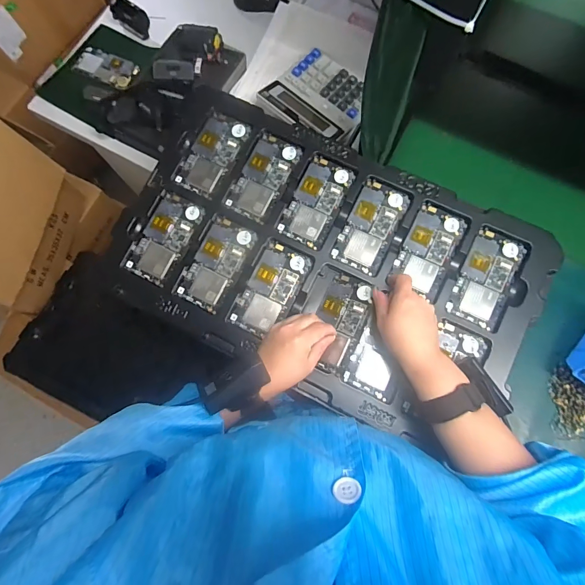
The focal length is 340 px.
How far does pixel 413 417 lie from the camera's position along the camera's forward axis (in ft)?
1.40

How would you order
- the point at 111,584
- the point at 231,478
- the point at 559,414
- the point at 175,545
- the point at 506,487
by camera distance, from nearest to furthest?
the point at 111,584 → the point at 175,545 → the point at 231,478 → the point at 506,487 → the point at 559,414

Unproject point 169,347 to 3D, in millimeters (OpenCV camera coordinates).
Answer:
(-305, 136, 847)

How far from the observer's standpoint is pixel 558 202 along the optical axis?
64.7 centimetres

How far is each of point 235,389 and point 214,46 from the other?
0.62 m

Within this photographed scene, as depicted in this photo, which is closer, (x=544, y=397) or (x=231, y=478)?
(x=231, y=478)

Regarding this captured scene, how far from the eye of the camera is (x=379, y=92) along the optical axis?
422 mm

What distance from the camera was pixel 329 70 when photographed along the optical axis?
59.9 centimetres

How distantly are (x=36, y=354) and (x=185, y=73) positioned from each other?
2.377 feet

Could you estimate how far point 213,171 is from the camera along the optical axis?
49.1 centimetres

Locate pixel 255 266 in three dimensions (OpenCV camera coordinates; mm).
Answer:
(-51, -35, 469)

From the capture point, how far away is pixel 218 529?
21.6 centimetres

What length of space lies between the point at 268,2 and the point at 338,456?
872mm

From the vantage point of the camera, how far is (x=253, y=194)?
0.48 meters

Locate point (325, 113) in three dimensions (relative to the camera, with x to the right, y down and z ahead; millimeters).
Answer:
(57, -306, 585)

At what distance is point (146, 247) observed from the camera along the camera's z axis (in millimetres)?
479

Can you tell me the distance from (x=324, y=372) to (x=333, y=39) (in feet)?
1.99

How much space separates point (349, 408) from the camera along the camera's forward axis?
1.402 ft

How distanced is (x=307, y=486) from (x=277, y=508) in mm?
26

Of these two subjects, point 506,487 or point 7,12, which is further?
point 7,12

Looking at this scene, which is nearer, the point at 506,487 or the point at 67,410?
the point at 506,487

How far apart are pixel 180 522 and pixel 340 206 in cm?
39.7

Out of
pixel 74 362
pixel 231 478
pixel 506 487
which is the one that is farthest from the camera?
pixel 74 362
